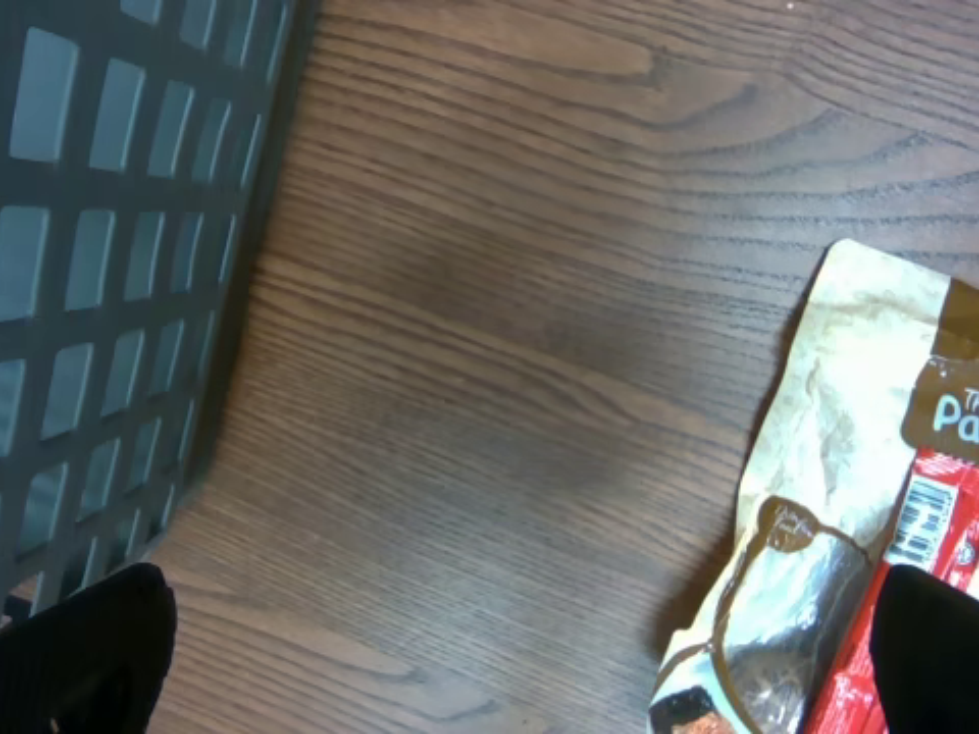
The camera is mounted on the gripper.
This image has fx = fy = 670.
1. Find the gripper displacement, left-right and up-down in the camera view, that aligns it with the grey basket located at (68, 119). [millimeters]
93 to the left, 59 up
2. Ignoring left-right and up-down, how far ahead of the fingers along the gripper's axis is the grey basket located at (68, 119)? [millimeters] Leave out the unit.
77
